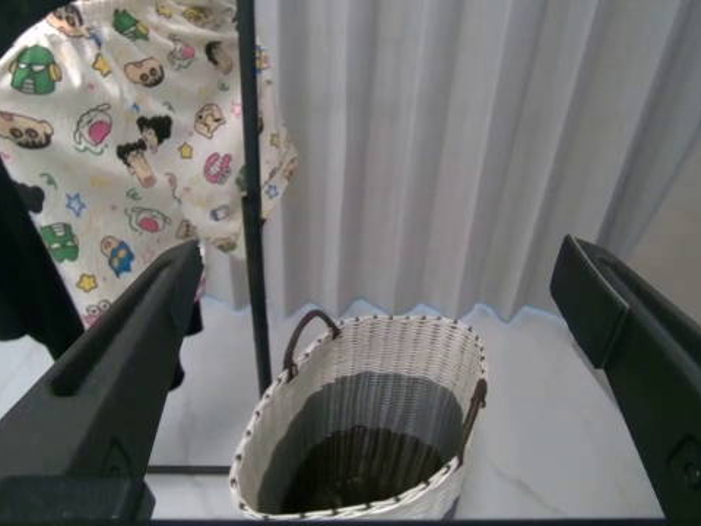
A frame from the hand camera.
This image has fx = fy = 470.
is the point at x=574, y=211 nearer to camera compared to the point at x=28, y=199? No.
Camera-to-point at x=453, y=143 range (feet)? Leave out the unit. 4.5
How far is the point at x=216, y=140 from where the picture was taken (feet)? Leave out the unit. 2.2
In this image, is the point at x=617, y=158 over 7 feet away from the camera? No.
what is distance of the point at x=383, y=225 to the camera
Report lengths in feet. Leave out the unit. 5.0
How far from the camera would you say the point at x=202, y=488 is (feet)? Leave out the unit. 3.5
